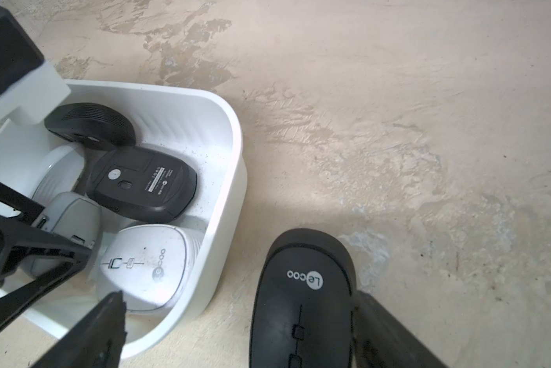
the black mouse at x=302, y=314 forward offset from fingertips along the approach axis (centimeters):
3.5
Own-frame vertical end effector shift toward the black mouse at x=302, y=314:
down
